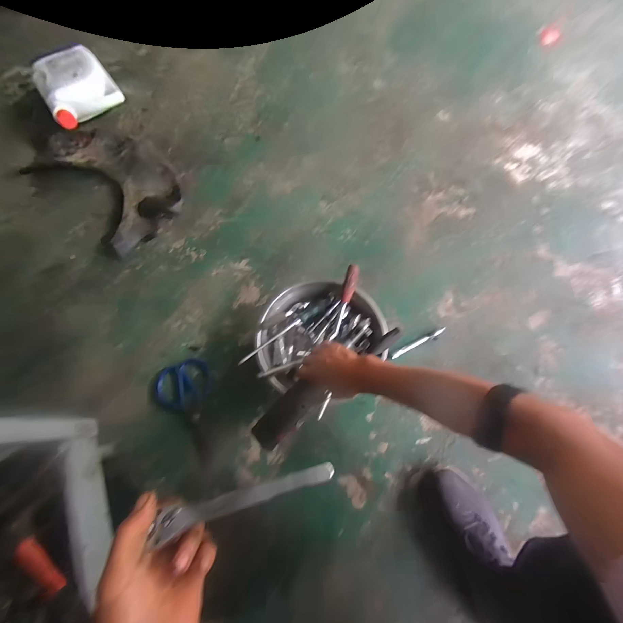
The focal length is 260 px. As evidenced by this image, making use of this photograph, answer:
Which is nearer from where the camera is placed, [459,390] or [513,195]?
[459,390]

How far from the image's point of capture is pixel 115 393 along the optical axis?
0.61 metres

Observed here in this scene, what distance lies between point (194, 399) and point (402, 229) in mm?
685

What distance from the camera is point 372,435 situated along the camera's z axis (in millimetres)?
552

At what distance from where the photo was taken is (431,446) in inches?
21.85

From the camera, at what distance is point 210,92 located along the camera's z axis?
94.0cm

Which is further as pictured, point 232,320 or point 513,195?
point 513,195

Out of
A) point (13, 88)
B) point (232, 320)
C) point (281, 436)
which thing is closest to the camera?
point (281, 436)

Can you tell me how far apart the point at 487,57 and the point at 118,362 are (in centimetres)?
163.0

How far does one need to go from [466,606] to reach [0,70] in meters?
2.12

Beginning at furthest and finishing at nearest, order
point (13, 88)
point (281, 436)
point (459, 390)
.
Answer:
point (13, 88) → point (281, 436) → point (459, 390)

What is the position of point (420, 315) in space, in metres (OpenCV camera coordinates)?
(0.270, 0.010, 0.651)

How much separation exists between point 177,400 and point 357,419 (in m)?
0.39

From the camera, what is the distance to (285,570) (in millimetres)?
461

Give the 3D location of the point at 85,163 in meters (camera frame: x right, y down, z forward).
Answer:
(-0.697, -0.456, 0.810)

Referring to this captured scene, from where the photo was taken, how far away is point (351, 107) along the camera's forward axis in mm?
898

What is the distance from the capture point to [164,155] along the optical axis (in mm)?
811

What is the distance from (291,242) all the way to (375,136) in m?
0.49

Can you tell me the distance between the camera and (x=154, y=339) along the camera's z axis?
2.044 ft

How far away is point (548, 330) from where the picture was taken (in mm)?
639

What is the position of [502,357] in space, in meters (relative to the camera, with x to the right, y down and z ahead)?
(0.453, 0.108, 0.623)

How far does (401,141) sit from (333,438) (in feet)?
2.97

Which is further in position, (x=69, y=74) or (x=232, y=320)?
(x=69, y=74)
